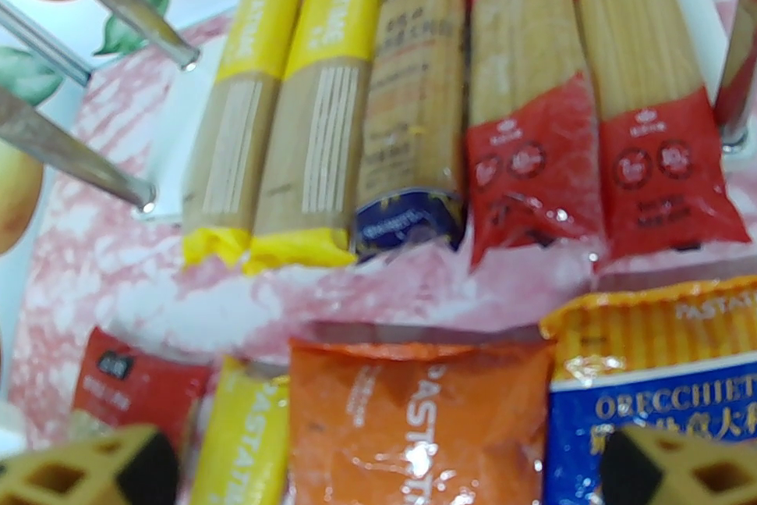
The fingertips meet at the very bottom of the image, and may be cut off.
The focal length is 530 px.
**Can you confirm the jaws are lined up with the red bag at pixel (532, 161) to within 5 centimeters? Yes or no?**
no

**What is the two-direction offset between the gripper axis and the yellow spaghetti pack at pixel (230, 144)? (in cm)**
left by 11.4 centimeters, down by 3.4 centimeters

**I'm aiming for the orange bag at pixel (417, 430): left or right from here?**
right

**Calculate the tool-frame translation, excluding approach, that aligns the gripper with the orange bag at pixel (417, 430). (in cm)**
right by 1.5 centimeters, down by 15.1 centimeters

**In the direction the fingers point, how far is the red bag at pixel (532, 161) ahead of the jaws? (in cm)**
17.8 centimeters

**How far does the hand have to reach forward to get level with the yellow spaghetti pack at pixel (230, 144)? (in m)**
0.284 meters

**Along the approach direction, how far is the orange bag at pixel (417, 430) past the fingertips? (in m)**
0.134 meters

